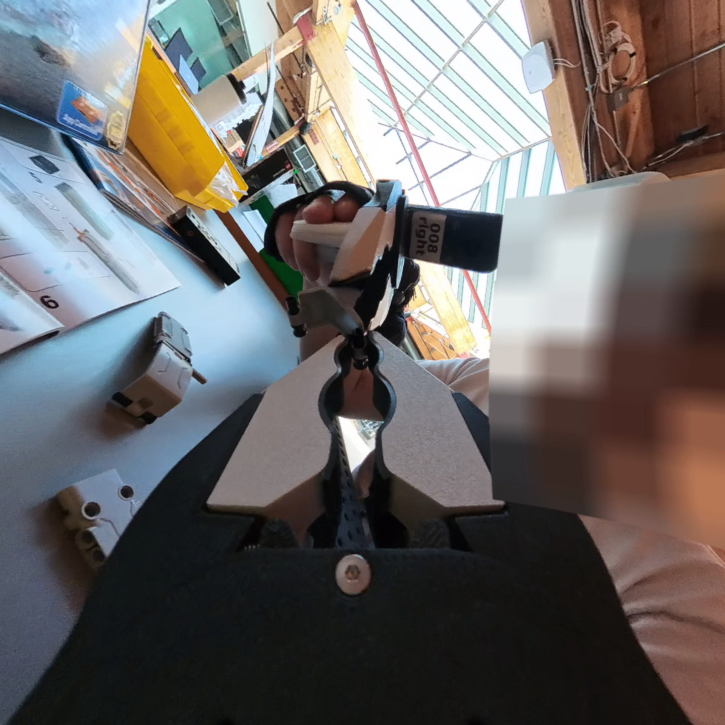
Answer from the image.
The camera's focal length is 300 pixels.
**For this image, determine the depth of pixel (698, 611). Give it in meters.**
Maybe 0.225 m.

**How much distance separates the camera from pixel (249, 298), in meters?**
The camera is 0.556 m from pixel (249, 298).

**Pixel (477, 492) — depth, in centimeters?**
Its depth is about 6.7 cm.

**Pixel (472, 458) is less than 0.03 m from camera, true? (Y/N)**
N

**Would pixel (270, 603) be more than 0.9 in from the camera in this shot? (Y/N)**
Y

